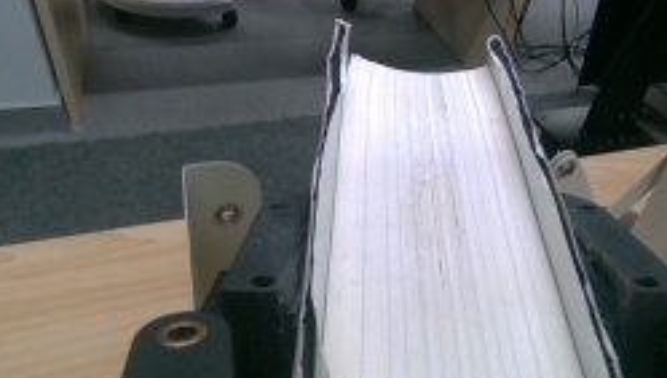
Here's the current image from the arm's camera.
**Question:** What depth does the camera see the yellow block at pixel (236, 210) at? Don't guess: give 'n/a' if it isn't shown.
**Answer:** n/a

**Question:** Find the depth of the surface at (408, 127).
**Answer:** 0.134 metres

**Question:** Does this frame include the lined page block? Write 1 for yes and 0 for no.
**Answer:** 1

